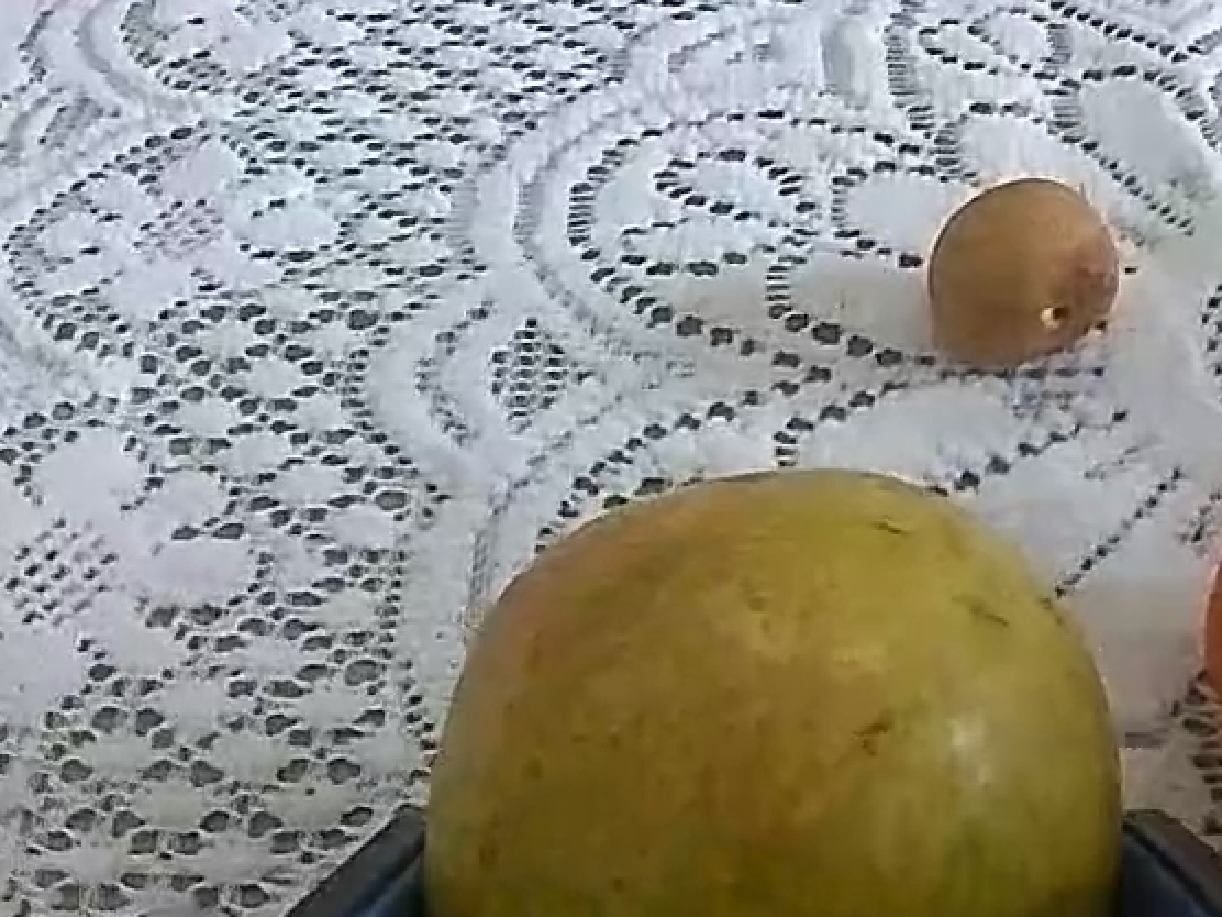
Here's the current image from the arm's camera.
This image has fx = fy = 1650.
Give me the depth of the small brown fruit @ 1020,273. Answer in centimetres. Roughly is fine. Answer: 22cm
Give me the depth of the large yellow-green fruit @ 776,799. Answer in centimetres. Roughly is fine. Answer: 12cm
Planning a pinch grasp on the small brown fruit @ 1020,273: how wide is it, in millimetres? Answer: 28mm
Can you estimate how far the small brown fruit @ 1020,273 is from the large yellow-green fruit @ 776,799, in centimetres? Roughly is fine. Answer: 12cm
